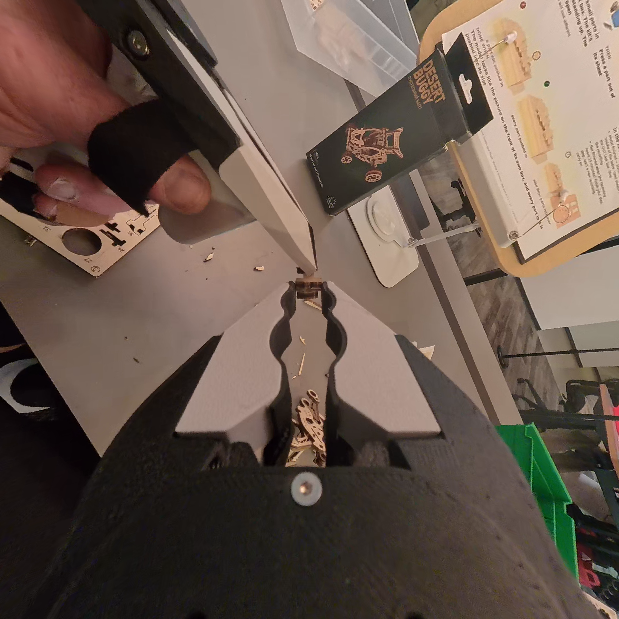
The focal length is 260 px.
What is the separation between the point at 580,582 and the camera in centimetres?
218.5

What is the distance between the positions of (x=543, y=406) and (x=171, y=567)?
13.735 feet

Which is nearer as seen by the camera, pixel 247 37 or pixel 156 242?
pixel 156 242

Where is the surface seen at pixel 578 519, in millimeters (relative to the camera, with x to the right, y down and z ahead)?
(2192, 1711, 2116)

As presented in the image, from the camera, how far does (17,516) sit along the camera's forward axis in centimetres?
14.8

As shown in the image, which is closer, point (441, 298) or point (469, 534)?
point (469, 534)

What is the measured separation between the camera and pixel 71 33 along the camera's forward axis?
0.090 metres

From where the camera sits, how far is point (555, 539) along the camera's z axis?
1.516 feet

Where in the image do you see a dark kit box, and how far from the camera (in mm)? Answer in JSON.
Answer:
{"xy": [392, 134], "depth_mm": 309}

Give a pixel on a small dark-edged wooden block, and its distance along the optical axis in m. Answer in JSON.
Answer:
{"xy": [308, 287], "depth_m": 0.141}

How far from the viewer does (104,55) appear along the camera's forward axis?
0.322 feet

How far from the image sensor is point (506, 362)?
9.417ft

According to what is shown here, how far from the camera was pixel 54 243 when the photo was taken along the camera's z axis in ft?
0.586

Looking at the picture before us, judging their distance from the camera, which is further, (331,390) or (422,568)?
(331,390)

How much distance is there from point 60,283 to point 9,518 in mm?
140

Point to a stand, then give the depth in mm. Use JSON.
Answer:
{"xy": [395, 251], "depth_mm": 481}

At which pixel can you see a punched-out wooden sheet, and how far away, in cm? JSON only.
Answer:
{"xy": [97, 241], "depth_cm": 19.8}

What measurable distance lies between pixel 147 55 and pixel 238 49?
1.221ft

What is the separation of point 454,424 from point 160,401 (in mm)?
77

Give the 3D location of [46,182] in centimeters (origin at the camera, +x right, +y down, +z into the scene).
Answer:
(-11.8, -5.7, 11.7)

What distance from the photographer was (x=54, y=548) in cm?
15.4

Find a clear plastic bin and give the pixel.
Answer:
(348, 40)
